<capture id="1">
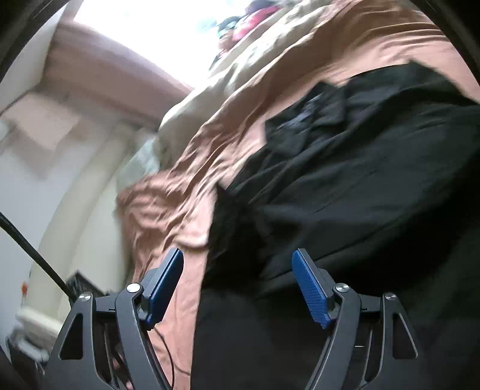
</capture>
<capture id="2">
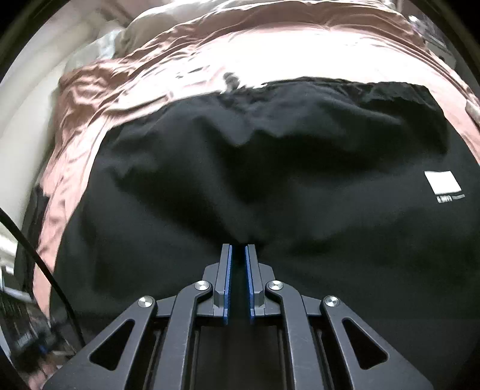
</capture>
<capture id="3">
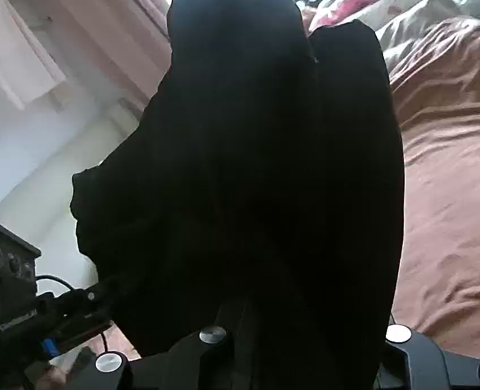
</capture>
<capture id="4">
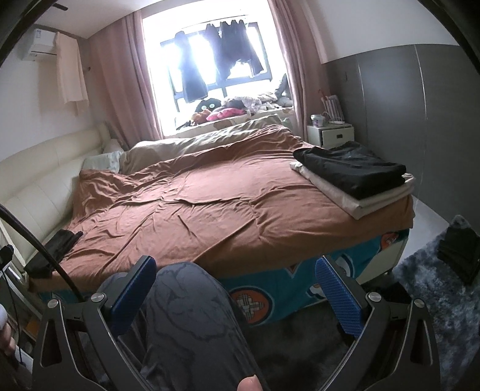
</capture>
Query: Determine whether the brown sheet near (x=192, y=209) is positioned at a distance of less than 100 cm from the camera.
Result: yes
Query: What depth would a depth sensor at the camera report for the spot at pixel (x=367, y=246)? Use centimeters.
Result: 37.5
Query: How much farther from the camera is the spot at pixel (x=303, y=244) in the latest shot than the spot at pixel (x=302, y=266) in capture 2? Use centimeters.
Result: 23.5
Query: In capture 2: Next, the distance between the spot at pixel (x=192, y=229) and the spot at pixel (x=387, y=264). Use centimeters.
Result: 14.8
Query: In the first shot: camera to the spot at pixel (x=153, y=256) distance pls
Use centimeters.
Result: 69.9
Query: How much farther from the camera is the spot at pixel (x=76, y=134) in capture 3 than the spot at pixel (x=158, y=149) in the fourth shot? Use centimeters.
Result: 77.1
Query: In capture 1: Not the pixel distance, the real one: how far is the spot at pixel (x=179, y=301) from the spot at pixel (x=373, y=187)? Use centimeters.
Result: 46.6
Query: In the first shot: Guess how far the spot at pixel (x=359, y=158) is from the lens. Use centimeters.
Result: 20.9
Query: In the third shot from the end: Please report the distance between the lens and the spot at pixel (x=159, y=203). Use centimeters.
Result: 13.8
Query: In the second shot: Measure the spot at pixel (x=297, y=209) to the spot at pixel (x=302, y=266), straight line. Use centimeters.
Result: 3.9
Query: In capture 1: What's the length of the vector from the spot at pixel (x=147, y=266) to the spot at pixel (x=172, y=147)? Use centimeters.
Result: 60.0
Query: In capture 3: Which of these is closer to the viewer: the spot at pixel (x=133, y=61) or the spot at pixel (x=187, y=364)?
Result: spot at pixel (x=187, y=364)
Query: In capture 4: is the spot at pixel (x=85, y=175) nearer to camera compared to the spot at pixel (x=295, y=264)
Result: no
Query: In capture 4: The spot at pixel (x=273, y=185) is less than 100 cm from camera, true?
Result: yes
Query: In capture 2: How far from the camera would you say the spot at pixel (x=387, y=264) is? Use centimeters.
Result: 10.0
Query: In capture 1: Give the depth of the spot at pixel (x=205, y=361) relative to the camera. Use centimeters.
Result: 22.9
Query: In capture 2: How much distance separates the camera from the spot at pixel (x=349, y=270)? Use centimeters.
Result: 10.7
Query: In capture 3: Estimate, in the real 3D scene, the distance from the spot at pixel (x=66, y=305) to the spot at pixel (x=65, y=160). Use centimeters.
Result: 175.7
